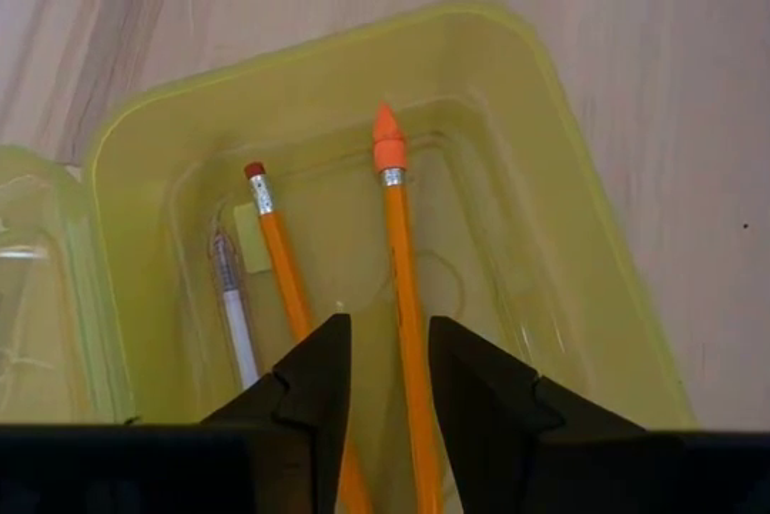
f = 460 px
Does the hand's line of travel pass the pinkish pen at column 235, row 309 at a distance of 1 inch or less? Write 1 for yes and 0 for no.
0
